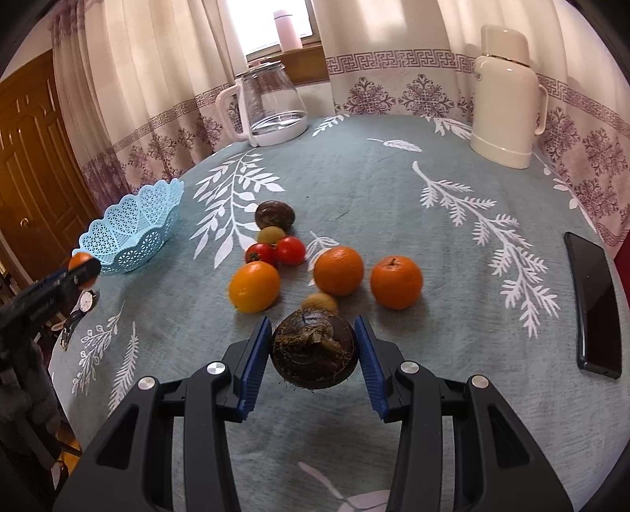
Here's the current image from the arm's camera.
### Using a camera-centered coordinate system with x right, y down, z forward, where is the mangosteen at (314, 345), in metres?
0.000, 0.037, 0.099

